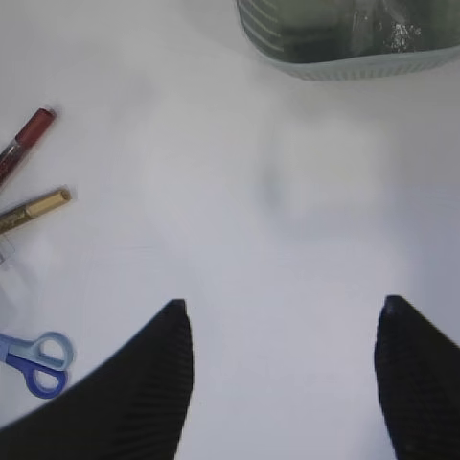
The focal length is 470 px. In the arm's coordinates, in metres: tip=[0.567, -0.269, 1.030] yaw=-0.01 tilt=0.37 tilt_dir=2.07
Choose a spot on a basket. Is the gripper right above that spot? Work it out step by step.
Basket: at (359, 43)
Going straight down, the gripper lands at: (333, 214)
Offset right in the picture ≈ 0.017 m
Offset up in the picture ≈ 0.123 m
Picture right, in the arm's axes = (cos(yaw), sin(yaw)) = (cos(-0.01), sin(-0.01)) = (1.000, -0.010)
Picture up, in the arm's axes = (-sin(yaw), cos(yaw)) = (0.010, 1.000)
Move = offset right × picture right + offset up × picture up = 0.017 × (1.000, -0.010) + 0.123 × (0.010, 1.000) = (0.018, 0.123) m
New position = tip + move = (0.567, -0.269) + (0.018, 0.123) = (0.585, -0.146) m
Distance to move = √(0.018² + 0.123²) = 0.124 m
Lined up (within 0.02 m)? 0.124 ≥ 0.02, so no
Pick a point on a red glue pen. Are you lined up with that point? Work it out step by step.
Red glue pen: at (14, 153)
Going straight down, the gripper lands at: (333, 214)
Offset right in the picture ≈ -0.254 m
Offset up in the picture ≈ 0.046 m
Picture right, in the arm's axes = (cos(yaw), sin(yaw)) = (cos(-0.01), sin(-0.01)) = (1.000, -0.010)
Picture up, in the arm's axes = (-sin(yaw), cos(yaw)) = (0.010, 1.000)
Move = offset right × picture right + offset up × picture up = -0.254 × (1.000, -0.010) + 0.046 × (0.010, 1.000) = (-0.254, 0.049) m
New position = tip + move = (0.567, -0.269) + (-0.254, 0.049) = (0.313, -0.220) m
Distance to move = √((-0.254)² + 0.049²) = 0.259 m
Lined up (within 0.02 m)? 0.259 ≥ 0.02, so no
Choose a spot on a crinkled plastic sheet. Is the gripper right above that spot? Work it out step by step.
Crinkled plastic sheet: at (393, 34)
Going straight down, the gripper lands at: (333, 214)
Offset right in the picture ≈ 0.041 m
Offset up in the picture ≈ 0.128 m
Picture right, in the arm's axes = (cos(yaw), sin(yaw)) = (cos(-0.01), sin(-0.01)) = (1.000, -0.010)
Picture up, in the arm's axes = (-sin(yaw), cos(yaw)) = (0.010, 1.000)
Move = offset right × picture right + offset up × picture up = 0.041 × (1.000, -0.010) + 0.128 × (0.010, 1.000) = (0.042, 0.128) m
New position = tip + move = (0.567, -0.269) + (0.042, 0.128) = (0.609, -0.141) m
Distance to move = √(0.042² + 0.128²) = 0.135 m
Lined up (within 0.02 m)? 0.135 ≥ 0.02, so no
